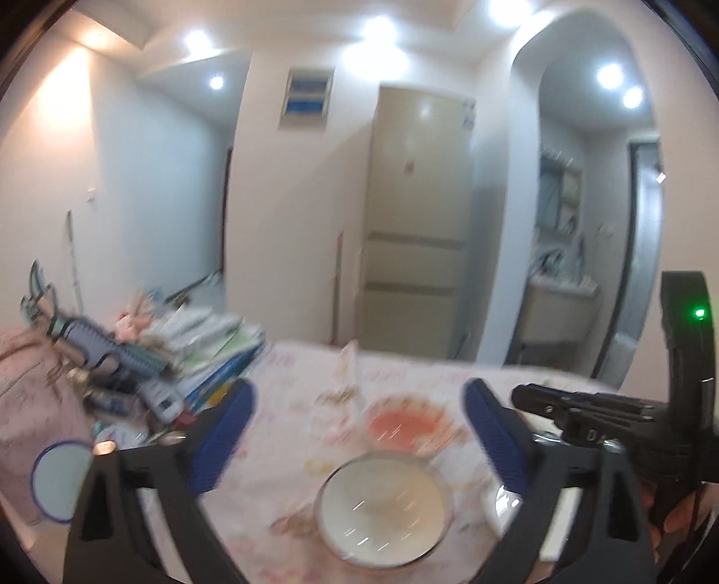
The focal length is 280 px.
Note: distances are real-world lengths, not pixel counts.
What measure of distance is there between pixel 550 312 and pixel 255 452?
188.1cm

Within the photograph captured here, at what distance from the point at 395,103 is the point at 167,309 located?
284.4 centimetres

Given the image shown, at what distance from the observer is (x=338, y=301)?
1.620m

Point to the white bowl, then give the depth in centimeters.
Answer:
(384, 503), 20.8 centimeters

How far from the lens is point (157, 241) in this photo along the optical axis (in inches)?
88.42

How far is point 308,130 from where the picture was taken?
150.8 cm

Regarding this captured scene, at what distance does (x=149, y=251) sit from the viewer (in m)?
2.133

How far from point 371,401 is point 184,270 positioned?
10.702 feet

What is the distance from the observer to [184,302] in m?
2.737

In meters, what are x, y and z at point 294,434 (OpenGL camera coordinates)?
(-0.090, -0.184, -0.351)

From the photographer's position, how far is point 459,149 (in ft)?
3.789

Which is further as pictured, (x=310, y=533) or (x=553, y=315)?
(x=553, y=315)

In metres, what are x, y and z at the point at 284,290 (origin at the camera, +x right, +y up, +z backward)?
(-0.494, 0.085, -1.791)

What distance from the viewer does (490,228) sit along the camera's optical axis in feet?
4.910

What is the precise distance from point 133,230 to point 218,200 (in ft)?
5.765

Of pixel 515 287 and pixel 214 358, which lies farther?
pixel 515 287

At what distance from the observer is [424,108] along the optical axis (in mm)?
1080

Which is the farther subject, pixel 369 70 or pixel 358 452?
pixel 369 70
